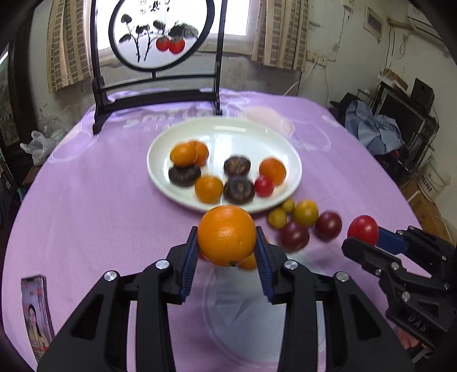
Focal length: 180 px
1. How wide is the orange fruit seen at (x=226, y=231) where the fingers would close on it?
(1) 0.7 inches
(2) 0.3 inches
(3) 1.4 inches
3
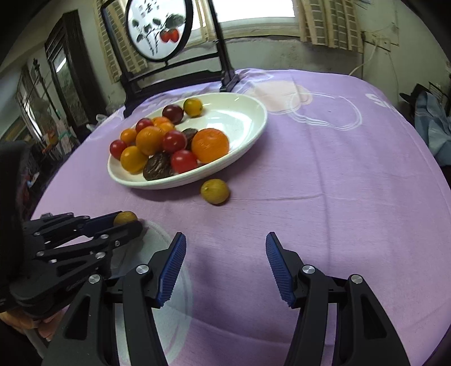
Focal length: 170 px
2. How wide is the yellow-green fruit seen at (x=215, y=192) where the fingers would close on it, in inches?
1.0 inches
